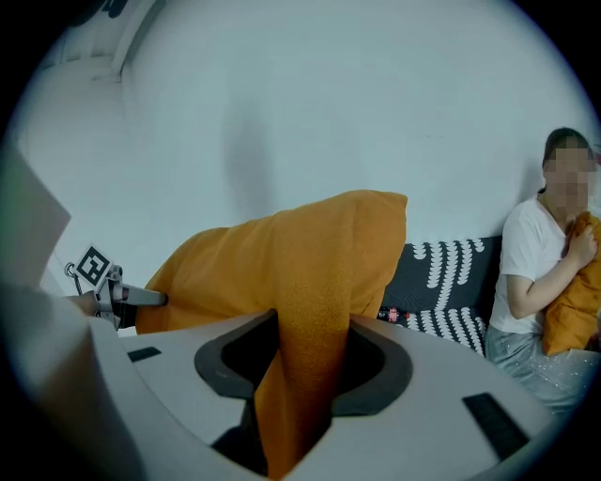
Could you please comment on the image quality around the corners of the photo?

Dark, with fisheye vignetting.

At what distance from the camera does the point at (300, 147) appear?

roughly 43.1 cm

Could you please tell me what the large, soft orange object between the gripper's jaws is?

It appears to be an orange pillow or cushion.

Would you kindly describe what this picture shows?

A gripper holds an orange pillow in front of a plain pale wall, while a person in a white top sits at the right holding another orange pillow near a black-and-white patterned textile.

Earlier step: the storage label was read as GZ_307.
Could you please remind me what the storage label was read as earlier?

The storage label was read as GZ_307.

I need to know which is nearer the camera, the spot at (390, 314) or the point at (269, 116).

the point at (269, 116)

